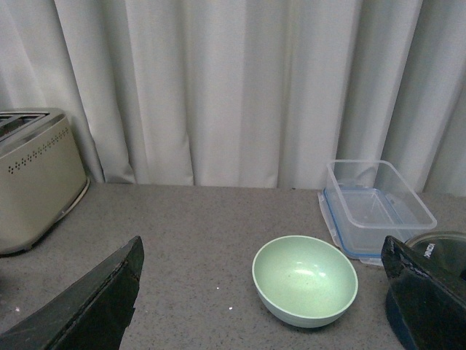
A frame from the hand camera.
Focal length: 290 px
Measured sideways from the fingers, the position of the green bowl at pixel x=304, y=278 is 4 inches right.
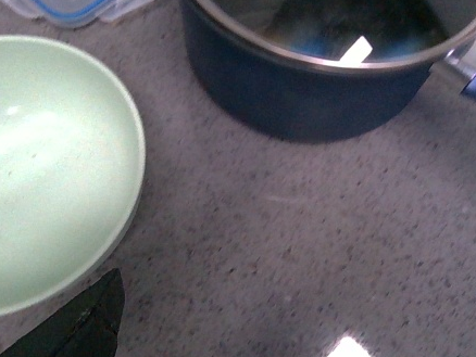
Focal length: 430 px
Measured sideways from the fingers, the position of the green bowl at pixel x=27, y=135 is 5 inches left.
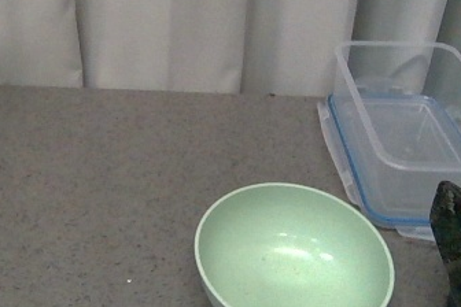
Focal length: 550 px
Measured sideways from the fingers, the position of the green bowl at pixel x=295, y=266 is 4 inches right.
